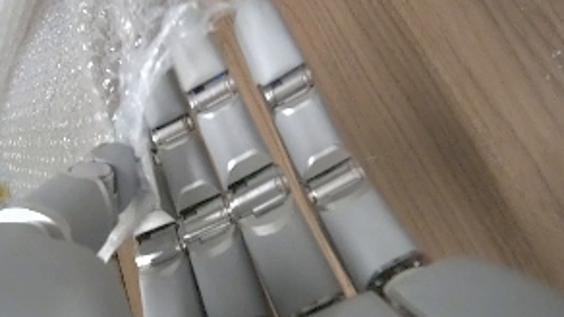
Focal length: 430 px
So how far away from us is the surface at (543, 60) in this picture in cm? 25.3
At what distance from the camera does the surface at (273, 223) appear in cm? 10.4
Need depth of the surface at (433, 196) from the camera. Give it in cm. 28.7
i need the depth for the surface at (302, 24)
Give it in cm. 35.7
Give me the direct distance from the surface at (302, 24) to the surface at (273, 223). Give it in cm. 27.6
Tell me the distance from the camera to the surface at (439, 53). Give it in cm. 28.8
Please report the distance between the lens and the surface at (547, 107). Give it in cm. 25.2
What depth would a depth sensor at the camera report for the surface at (539, 213) in cm? 25.1
